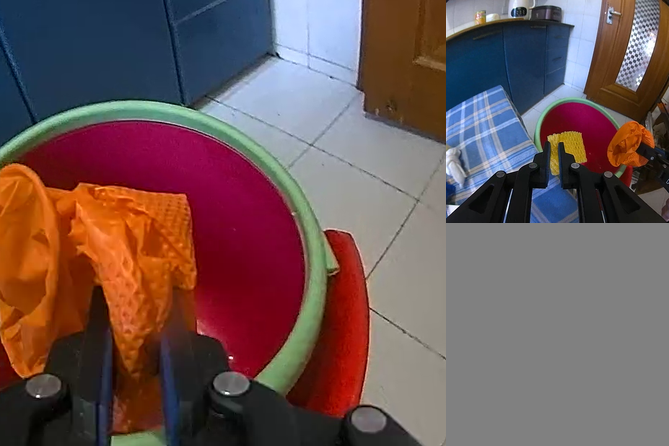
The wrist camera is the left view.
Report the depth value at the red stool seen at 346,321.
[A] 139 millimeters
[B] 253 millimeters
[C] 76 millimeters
[B]
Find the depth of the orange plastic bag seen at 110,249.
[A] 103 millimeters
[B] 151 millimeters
[A]
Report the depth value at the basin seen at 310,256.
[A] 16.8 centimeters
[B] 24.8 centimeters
[B]
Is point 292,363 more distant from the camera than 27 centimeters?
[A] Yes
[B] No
[B]
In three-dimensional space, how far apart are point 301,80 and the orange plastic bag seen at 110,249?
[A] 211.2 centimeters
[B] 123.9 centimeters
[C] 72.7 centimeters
[B]
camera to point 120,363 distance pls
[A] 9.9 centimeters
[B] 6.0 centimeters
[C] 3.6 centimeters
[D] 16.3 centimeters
[A]
